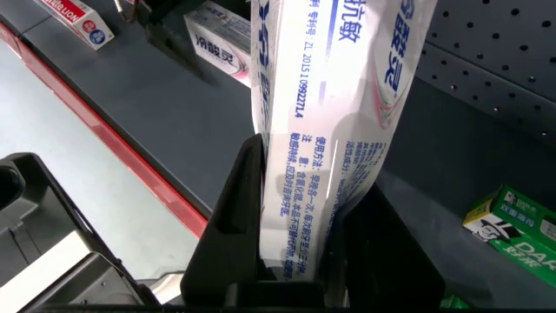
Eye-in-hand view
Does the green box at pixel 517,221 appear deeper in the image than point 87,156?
no
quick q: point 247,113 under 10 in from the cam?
no
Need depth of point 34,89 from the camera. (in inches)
~59.8 in
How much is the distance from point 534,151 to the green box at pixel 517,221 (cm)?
~12.6 cm
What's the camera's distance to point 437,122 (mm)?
~335 mm
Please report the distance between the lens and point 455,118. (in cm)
~33.5 cm
